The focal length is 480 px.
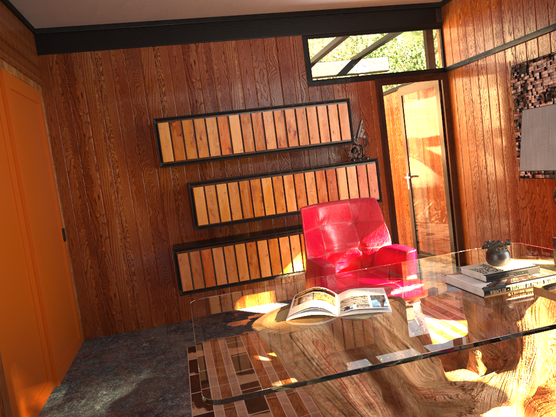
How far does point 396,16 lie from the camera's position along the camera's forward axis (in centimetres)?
448

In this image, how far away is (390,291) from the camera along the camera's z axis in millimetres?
2167

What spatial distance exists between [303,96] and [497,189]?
188 centimetres

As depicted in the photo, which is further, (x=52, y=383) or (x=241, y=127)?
(x=241, y=127)

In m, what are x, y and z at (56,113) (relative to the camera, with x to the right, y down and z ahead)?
(-1.80, -0.78, 3.93)

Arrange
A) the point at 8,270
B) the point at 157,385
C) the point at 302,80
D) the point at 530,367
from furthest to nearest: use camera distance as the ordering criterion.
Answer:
the point at 302,80 > the point at 157,385 > the point at 8,270 > the point at 530,367

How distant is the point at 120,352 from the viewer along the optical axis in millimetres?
3682

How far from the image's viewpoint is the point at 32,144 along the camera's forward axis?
11.3ft

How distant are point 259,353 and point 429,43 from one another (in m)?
3.91

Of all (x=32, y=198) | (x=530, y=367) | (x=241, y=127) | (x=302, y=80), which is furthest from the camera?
(x=302, y=80)

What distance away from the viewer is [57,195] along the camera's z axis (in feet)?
12.8

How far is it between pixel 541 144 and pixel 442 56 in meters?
2.86

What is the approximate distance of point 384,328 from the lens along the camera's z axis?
5.69 feet

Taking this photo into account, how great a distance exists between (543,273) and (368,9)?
10.5 feet

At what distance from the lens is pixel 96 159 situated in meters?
4.01

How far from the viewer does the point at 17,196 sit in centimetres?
301

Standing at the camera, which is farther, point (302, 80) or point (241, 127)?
point (302, 80)

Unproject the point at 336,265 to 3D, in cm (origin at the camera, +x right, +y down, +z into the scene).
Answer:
(41, 40, 339)

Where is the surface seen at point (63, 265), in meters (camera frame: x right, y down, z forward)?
(-1.70, 0.45, 3.81)

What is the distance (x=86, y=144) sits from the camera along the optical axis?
399 centimetres

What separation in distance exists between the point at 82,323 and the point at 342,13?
3.55 m

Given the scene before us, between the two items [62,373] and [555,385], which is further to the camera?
[62,373]

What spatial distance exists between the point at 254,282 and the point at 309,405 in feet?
5.40
